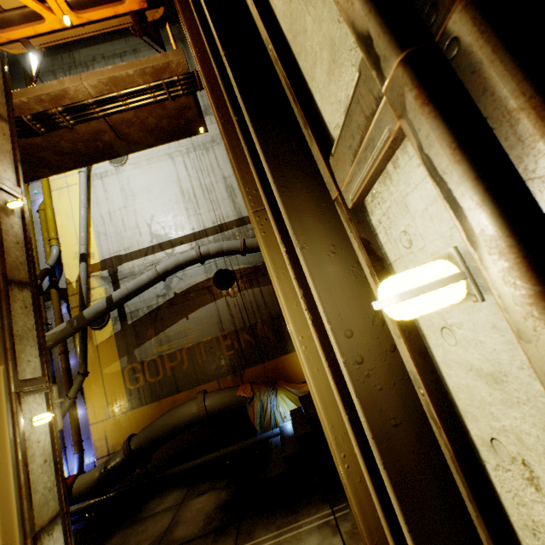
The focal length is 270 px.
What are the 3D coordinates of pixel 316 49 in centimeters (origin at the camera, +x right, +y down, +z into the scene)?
(15, -77, 94)

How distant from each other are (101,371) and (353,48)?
37.0 ft

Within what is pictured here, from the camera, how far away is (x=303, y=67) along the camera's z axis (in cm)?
108

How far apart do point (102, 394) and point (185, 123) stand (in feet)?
29.2

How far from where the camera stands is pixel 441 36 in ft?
1.65

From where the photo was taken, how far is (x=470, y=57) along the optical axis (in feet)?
1.52

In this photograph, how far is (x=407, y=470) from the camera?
3.08 feet

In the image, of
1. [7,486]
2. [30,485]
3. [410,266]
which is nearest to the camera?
[410,266]

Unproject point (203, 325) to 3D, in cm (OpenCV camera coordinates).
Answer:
(-244, 190, 972)

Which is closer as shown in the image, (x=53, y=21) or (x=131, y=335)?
(x=53, y=21)

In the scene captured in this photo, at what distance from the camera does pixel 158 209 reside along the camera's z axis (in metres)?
10.8

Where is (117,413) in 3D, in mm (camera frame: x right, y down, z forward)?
(-5151, 4671, 9031)

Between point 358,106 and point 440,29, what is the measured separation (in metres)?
0.24

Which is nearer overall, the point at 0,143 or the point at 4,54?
the point at 0,143

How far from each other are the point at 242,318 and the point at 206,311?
1.33 m

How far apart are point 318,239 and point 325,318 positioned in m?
0.33

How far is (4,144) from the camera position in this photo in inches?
174

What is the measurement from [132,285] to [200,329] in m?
2.69

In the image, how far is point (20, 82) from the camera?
40.4 ft

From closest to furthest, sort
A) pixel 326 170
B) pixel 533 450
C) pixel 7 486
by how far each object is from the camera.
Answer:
pixel 533 450
pixel 326 170
pixel 7 486

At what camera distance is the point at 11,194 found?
418cm

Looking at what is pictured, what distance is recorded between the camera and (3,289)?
3.49 metres

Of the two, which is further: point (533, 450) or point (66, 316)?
point (66, 316)
